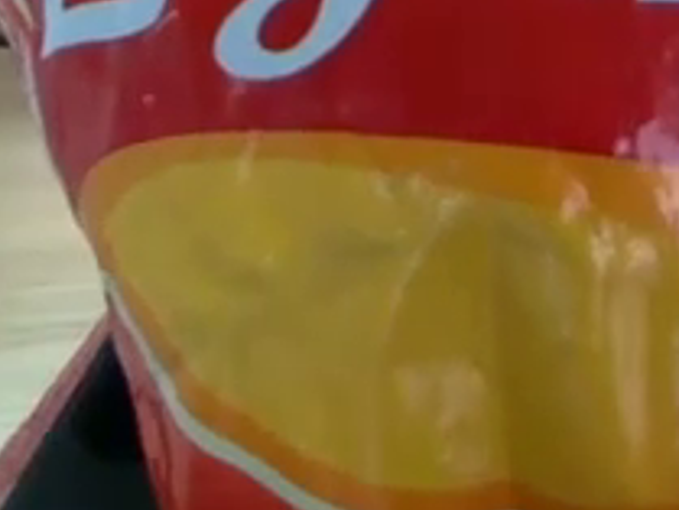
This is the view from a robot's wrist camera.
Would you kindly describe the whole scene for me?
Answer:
A shiny red package fills most of the view, with a large yellow shape outlined in orange on its front and part of some pale lettering above it. At the left, a light surface is visible, along with a dark area that has a reddish edge in the lower corner. The image is close up and rather blurry.
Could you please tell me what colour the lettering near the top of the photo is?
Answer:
White or pale blue
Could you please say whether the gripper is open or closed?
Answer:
Can't tell; no gripper is clearly visible
How far is it from the chip bag at (560, 154) over to point (537, 456) (millimetres)?
Answer:
Close to 18 millimeters.
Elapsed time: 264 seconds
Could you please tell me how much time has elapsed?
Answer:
264 seconds
I'd like the distance from the camera to point (216, 177). Report lengths in millimetres.
Answer:
That's 64 millimeters.
Estimate the camera's range to point (638, 456). Report lengths in millimetres.
Answer:
About 62 millimeters.
The chip bag at (560, 154) — depth (millimetres)?
Answer:
About 58 millimeters.
